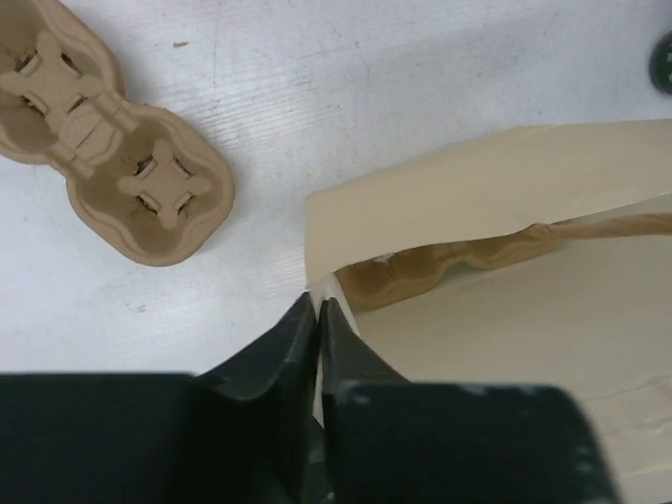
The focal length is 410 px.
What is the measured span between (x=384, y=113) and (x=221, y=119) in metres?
0.14

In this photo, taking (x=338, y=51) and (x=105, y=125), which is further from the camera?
(x=338, y=51)

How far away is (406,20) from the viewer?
13.99 inches

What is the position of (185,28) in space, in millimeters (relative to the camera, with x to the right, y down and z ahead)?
(-121, -185, 333)

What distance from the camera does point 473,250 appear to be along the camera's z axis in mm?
341

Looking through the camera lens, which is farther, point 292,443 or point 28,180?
point 28,180

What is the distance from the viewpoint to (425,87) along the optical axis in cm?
37.1

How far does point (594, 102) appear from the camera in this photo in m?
0.40

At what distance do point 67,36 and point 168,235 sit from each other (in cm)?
15.2

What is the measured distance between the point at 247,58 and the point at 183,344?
266mm

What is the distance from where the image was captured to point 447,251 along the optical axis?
1.130 feet

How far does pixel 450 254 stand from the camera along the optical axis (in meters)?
0.34

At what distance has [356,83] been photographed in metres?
0.36

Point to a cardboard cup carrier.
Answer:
(452, 263)

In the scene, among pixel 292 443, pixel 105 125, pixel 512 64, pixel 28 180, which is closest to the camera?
pixel 292 443

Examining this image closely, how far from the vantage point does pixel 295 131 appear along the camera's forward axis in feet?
1.19

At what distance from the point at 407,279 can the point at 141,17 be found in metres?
0.30

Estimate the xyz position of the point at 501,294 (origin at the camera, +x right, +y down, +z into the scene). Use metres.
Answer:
(0.132, 0.030, 0.324)
